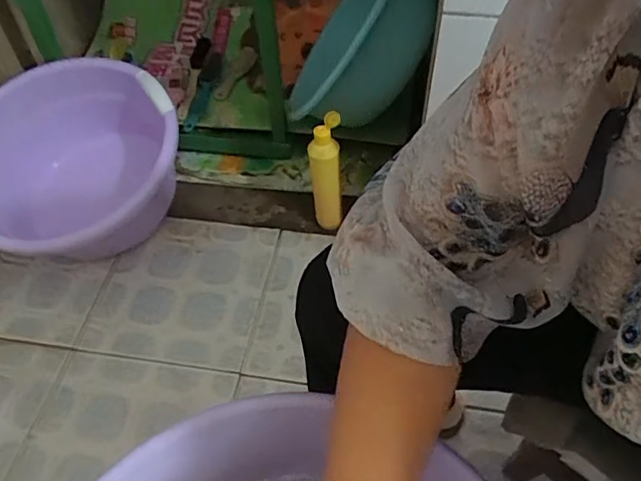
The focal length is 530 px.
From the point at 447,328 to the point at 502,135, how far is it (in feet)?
0.411

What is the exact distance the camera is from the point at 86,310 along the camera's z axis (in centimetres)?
97.1

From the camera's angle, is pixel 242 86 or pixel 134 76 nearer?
pixel 134 76

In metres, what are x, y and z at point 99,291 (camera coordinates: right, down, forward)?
(-0.405, 0.093, 0.991)

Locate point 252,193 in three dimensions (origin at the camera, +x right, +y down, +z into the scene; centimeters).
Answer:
(-13.9, -9.7, 109.9)

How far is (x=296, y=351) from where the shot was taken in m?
0.879

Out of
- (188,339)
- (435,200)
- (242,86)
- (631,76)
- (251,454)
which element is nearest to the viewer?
(631,76)

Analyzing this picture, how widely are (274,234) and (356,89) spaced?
307 mm

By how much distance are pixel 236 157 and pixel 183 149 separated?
11.4 centimetres

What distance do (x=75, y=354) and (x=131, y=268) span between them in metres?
0.176

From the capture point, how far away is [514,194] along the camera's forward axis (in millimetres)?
285

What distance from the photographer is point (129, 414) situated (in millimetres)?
843

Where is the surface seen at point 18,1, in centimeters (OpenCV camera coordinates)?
(-57.0, -45.1, 102.4)

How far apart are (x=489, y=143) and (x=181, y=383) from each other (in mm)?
723

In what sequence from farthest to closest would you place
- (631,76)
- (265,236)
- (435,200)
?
(265,236) > (435,200) > (631,76)

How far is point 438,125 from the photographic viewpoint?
343 mm

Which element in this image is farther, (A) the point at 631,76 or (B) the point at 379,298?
(B) the point at 379,298

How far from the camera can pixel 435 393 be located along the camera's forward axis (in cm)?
33.4

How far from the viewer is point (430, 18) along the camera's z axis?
3.105ft

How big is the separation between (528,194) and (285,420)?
276 millimetres

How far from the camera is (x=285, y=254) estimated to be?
98.3 centimetres

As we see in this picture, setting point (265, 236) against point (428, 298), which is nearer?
point (428, 298)

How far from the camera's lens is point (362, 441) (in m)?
0.328
